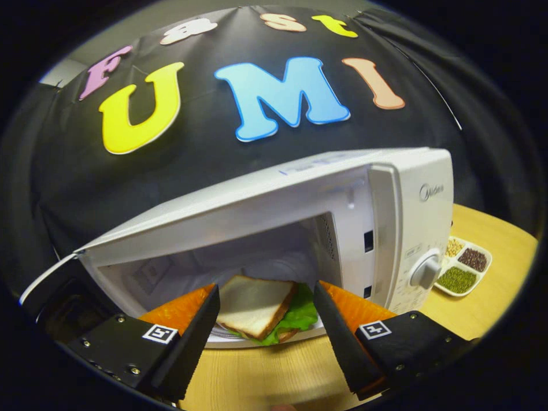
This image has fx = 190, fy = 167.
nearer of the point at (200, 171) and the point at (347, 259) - The point at (347, 259).
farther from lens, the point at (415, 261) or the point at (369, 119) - The point at (369, 119).
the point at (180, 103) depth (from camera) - 0.38 m.
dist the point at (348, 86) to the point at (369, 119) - 0.14 m.
